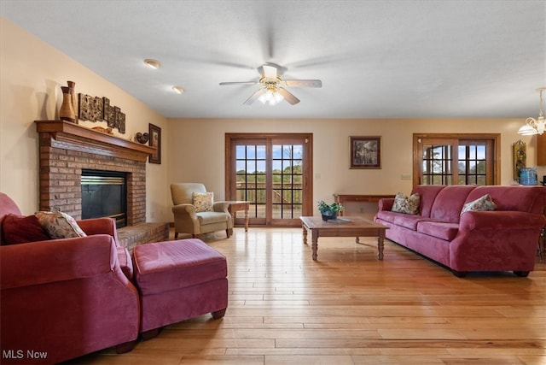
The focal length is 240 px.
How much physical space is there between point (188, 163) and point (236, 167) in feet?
3.52

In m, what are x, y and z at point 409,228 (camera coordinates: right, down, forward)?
(1.90, 0.64, 3.39)

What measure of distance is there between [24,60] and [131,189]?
6.83ft

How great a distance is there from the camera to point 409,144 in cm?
543

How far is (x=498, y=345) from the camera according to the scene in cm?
151

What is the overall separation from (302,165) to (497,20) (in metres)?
3.76

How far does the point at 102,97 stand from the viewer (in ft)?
10.9

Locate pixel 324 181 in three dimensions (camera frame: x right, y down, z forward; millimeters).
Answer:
(1153, -19, 5449)

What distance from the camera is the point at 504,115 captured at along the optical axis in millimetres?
5152

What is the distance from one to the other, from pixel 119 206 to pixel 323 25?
368cm

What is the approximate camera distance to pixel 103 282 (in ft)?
4.45

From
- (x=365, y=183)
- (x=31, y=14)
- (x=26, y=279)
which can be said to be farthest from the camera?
(x=365, y=183)

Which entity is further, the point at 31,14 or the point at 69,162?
the point at 69,162

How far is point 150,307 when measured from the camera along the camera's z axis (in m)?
1.52

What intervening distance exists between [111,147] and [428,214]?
15.5 ft

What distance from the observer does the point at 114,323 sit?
54.7 inches

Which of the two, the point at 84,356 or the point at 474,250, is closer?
the point at 84,356

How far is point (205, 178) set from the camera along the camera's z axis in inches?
213

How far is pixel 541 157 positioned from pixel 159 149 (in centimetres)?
810

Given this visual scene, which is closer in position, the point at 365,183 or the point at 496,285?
the point at 496,285

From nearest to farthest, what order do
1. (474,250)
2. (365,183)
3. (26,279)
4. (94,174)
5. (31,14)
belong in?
1. (26,279)
2. (31,14)
3. (474,250)
4. (94,174)
5. (365,183)

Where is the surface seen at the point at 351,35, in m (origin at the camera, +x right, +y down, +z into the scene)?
(0.76, -1.41, 2.34)

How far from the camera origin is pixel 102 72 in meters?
3.14
